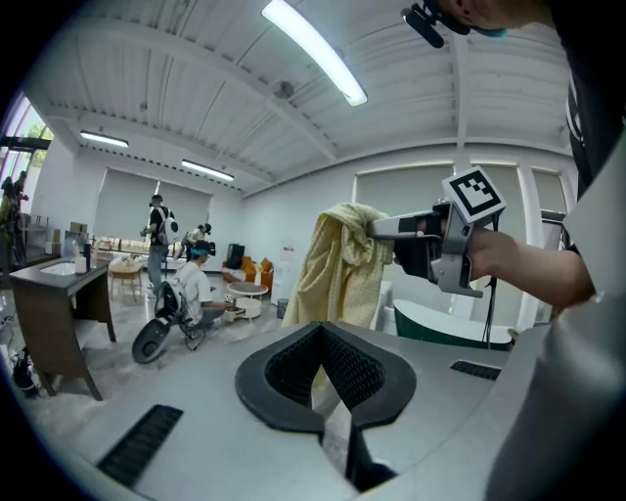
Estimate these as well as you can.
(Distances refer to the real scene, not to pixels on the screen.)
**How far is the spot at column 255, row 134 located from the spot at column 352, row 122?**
155.9 centimetres

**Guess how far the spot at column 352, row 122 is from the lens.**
164.2 centimetres

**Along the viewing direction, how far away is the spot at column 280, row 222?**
332.4 centimetres

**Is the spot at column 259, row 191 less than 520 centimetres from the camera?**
yes

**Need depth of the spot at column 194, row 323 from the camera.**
110.2 centimetres

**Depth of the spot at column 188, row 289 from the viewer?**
108.5 centimetres

